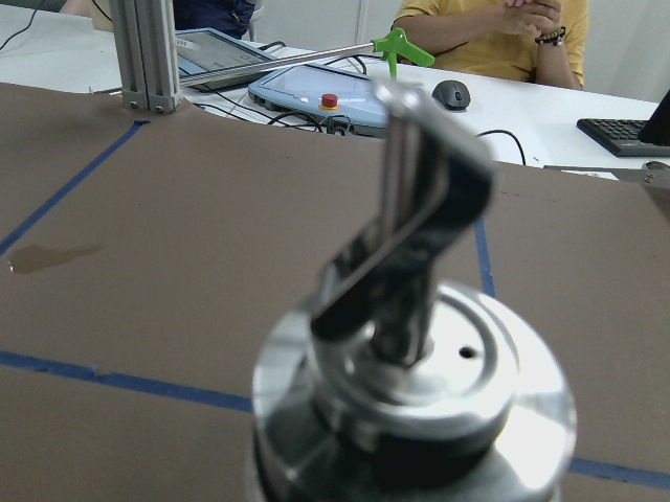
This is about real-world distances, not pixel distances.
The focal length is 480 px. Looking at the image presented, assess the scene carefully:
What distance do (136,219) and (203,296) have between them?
0.121 meters

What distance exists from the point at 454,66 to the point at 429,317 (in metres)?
1.242

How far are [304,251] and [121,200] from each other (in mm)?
182

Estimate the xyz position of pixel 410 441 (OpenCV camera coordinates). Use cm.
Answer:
(1.9, 5.0, 12.5)

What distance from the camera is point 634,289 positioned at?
432 mm

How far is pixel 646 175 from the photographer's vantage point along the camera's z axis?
0.702 m

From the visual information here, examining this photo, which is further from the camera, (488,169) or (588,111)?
(588,111)

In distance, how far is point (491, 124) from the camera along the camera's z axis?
3.117 ft

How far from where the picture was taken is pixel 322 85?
3.118 feet

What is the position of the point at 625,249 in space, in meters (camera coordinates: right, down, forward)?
(0.287, 0.000, 0.480)

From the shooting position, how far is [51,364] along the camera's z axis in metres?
0.307

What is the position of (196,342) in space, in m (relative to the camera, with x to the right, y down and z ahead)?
(-0.096, 0.064, 0.333)

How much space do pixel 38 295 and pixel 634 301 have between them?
1.577 ft

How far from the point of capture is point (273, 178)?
51.7 centimetres

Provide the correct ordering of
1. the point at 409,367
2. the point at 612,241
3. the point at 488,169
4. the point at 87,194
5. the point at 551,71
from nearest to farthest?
the point at 488,169
the point at 409,367
the point at 87,194
the point at 612,241
the point at 551,71

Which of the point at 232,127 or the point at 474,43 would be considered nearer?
the point at 232,127

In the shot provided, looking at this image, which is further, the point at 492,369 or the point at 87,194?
the point at 87,194

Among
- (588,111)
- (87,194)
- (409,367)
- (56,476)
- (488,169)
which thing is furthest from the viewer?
(588,111)

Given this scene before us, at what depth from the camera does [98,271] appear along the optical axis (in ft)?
1.240

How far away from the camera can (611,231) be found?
19.82 inches

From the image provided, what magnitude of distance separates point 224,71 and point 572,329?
0.775 metres

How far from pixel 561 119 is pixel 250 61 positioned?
2.160 ft

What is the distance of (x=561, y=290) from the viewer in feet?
1.378
